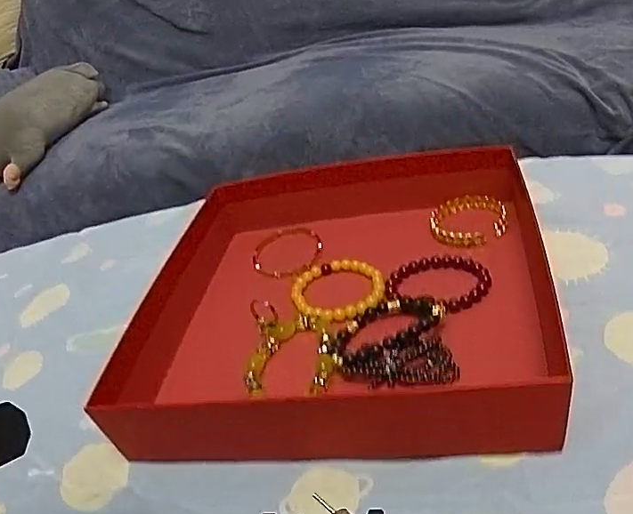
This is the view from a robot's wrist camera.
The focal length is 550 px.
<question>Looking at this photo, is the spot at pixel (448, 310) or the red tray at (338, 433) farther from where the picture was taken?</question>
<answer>the spot at pixel (448, 310)</answer>
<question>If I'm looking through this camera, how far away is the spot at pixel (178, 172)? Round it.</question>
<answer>98 centimeters</answer>
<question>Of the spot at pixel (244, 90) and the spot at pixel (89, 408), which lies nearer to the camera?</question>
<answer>the spot at pixel (89, 408)</answer>
